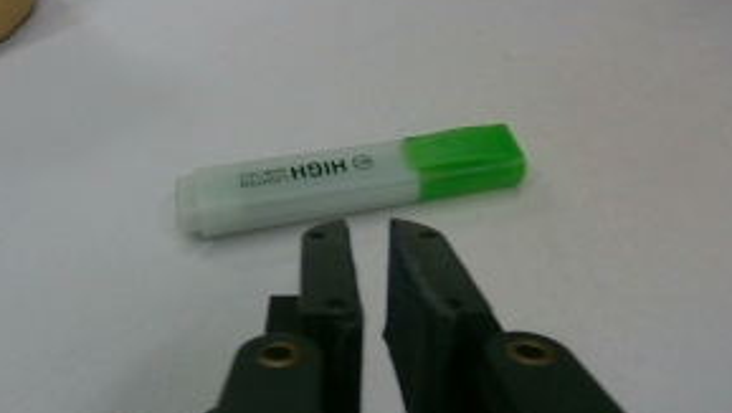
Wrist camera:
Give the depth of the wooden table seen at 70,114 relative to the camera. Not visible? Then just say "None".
None
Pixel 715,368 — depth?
Approx. 178 mm
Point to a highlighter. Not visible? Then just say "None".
353,178
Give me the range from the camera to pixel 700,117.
Approx. 257 mm
